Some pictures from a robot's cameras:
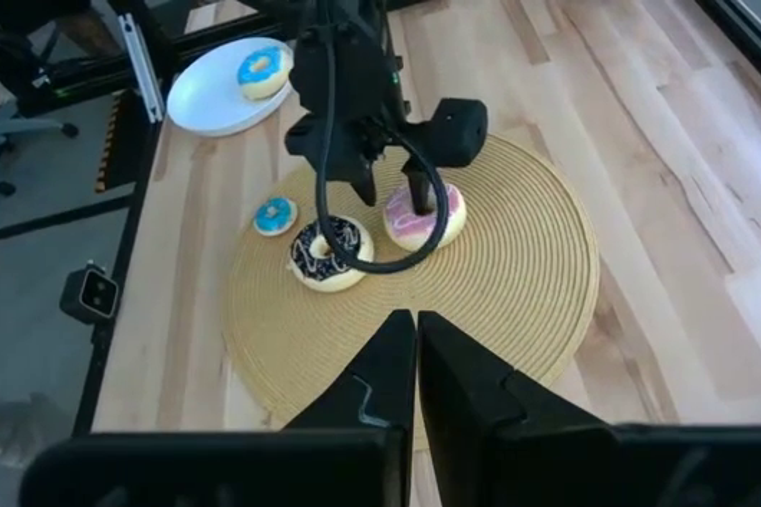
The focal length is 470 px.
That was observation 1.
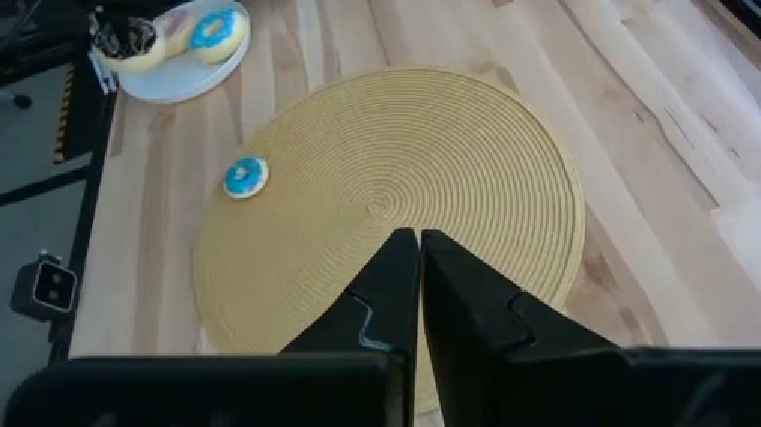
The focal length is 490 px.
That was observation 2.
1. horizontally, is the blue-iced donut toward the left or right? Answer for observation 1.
left
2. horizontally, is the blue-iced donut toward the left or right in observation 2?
left
